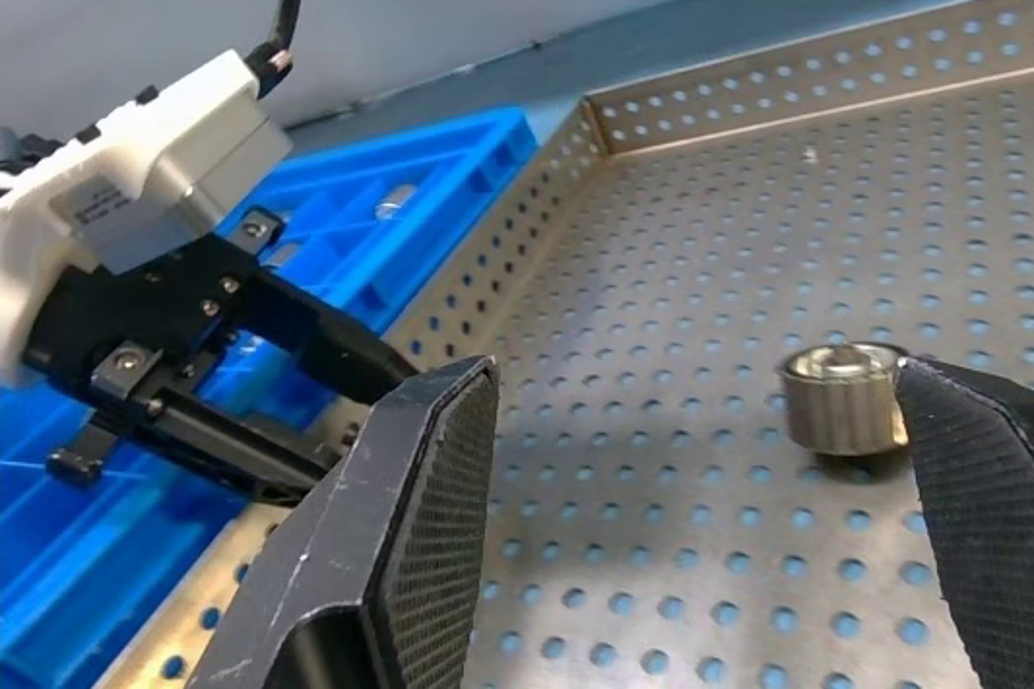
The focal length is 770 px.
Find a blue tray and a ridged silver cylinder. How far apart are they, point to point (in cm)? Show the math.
Blue tray: pixel (92, 583), depth ≈ 20.7 cm
Ridged silver cylinder: pixel (842, 412), depth ≈ 20.2 cm
Offset in the image plane ≈ 20.8 cm
Depth offset = 20.7 − 20.2 = 0.5 cm
Straight-line distance = √(offset in the image plane² + depth offset²) = √(20.8² + 0.5²) = 20.8 cm
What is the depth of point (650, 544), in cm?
21.7
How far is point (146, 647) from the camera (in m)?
0.208
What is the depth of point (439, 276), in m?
0.319
